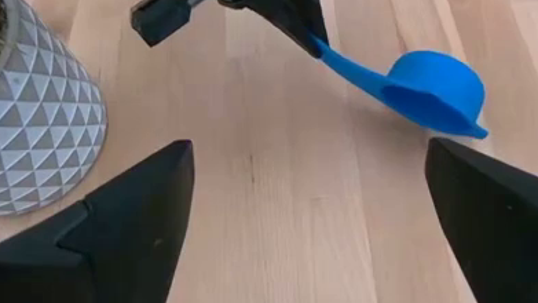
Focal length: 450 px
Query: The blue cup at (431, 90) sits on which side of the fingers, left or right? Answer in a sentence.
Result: Compared with the jaws, the blue cup at (431, 90) is off to the right.
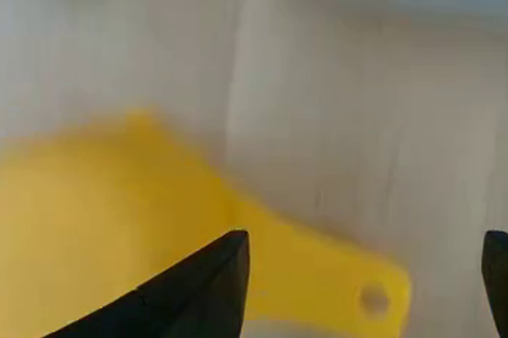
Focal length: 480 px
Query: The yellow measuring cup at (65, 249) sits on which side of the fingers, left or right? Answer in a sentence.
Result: Compared with the jaws, the yellow measuring cup at (65, 249) is off to the left.
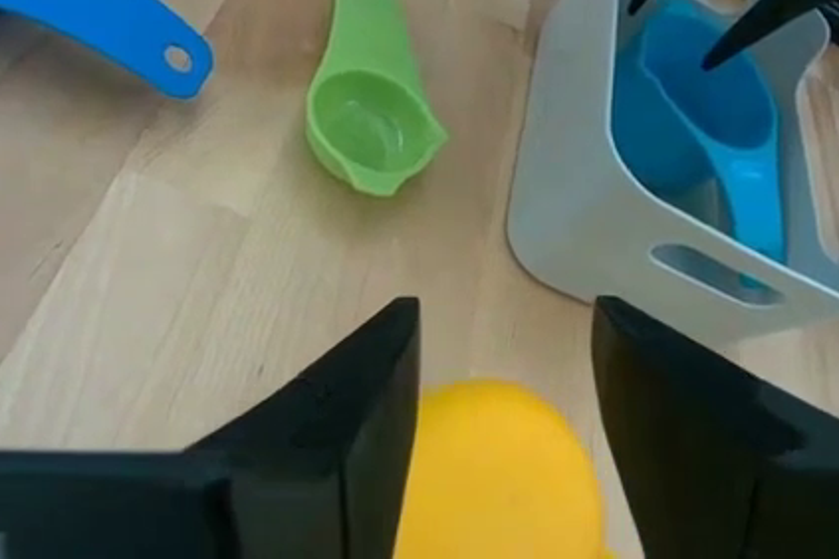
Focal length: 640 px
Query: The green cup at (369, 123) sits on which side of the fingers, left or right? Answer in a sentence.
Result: Compared with the jaws, the green cup at (369, 123) is off to the left.
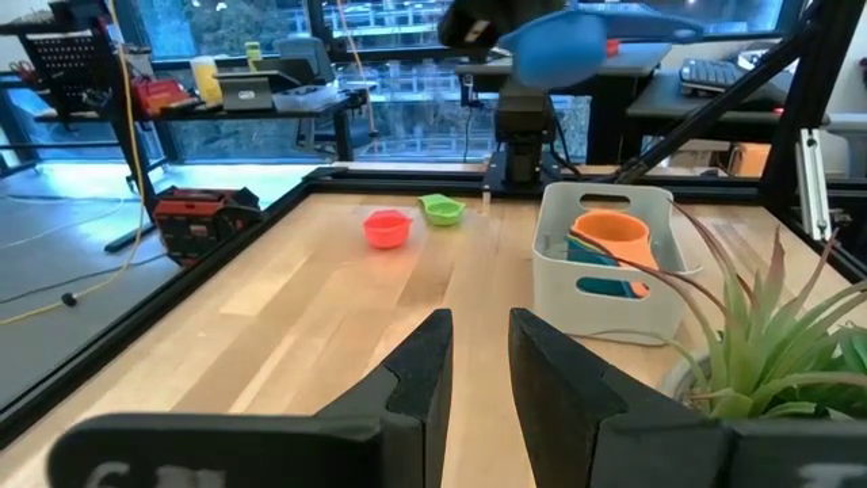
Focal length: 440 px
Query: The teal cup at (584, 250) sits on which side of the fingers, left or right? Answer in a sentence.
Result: Compared with the jaws, the teal cup at (584, 250) is off to the right.
